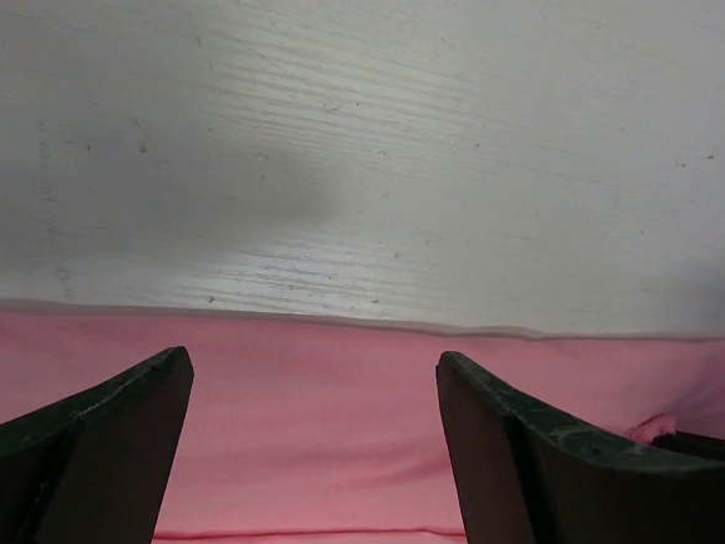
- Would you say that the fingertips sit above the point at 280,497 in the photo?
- yes
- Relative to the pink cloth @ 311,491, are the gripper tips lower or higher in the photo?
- higher
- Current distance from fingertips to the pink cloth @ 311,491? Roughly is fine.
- approx. 0.13 m
